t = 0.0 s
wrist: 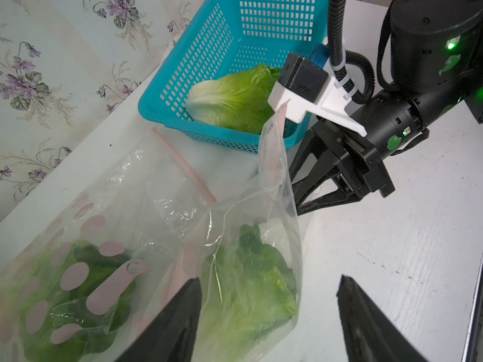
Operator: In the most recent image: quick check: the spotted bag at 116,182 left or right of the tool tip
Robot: Left.
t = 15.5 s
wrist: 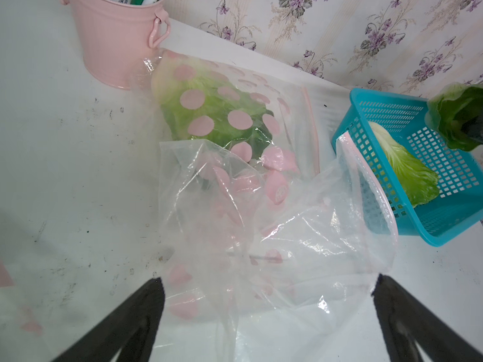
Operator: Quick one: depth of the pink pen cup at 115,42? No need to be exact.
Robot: 10in.
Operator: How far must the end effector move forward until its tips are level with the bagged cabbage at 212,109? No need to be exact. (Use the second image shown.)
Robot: 6in.
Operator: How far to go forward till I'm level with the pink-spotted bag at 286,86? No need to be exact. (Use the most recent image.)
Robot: 17in.
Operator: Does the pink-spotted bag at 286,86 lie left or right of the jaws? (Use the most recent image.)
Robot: Right.
